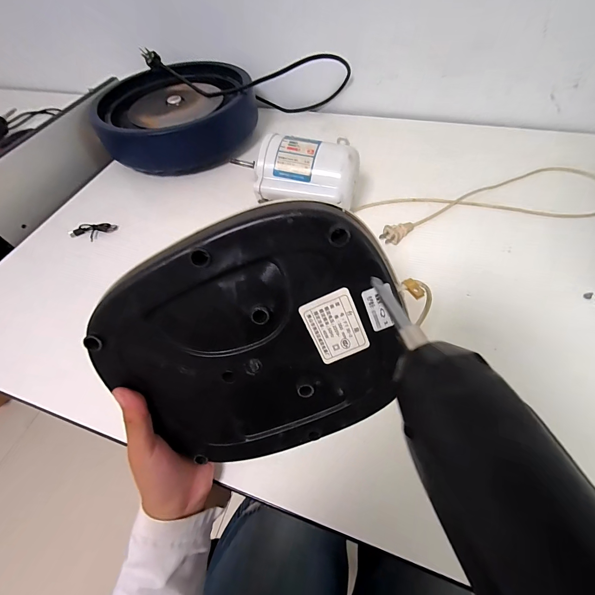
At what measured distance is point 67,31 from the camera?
1.157 meters

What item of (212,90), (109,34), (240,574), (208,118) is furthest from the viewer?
(109,34)

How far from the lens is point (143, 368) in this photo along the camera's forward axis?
0.703 ft

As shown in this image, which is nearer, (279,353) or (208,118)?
(279,353)

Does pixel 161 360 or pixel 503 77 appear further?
pixel 503 77

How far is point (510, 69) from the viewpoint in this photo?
51.1 centimetres

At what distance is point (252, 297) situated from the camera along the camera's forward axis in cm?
19.3

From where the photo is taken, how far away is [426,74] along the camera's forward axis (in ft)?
1.778

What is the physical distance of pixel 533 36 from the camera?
1.558 feet

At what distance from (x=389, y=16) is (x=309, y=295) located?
1.923 feet

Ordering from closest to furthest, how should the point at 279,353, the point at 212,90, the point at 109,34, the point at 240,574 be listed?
the point at 279,353
the point at 240,574
the point at 212,90
the point at 109,34

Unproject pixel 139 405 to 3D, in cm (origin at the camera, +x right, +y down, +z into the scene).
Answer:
(-11.7, 8.0, 21.9)

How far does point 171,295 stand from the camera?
0.616 feet

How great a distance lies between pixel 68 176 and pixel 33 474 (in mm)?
1016

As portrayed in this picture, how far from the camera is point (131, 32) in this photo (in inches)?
51.45

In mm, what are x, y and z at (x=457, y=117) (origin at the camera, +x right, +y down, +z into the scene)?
(313, -353, 580)

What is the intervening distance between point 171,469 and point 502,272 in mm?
426

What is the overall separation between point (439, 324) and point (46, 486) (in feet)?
4.428

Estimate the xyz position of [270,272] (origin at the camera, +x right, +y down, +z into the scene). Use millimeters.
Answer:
(-17, -16, 188)

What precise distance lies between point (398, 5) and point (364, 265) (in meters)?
0.566

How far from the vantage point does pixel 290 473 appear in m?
0.309

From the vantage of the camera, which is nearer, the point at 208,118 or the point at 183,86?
the point at 208,118

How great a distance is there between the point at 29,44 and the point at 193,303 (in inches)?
61.70
